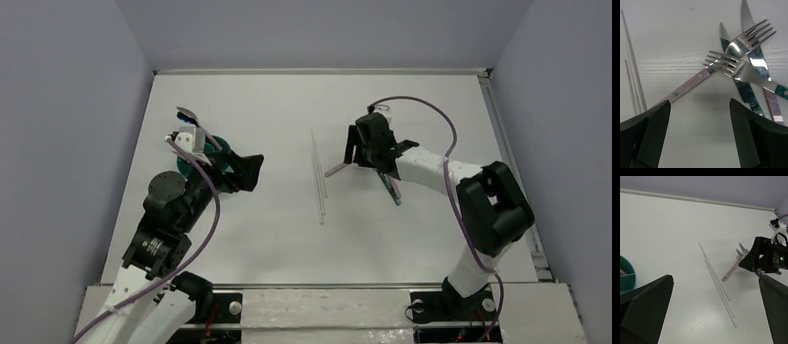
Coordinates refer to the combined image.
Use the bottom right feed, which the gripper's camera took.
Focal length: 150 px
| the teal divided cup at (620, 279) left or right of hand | left |
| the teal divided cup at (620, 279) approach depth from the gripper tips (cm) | 7.6 |
